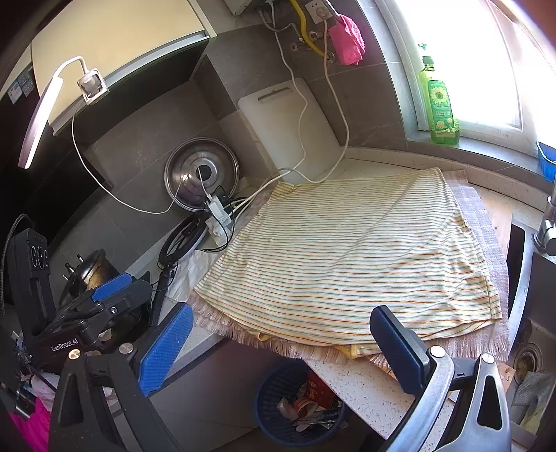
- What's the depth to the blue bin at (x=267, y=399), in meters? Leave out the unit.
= 0.470
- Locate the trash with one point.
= (x=307, y=402)
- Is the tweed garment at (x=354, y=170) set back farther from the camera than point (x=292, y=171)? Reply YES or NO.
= Not in this picture
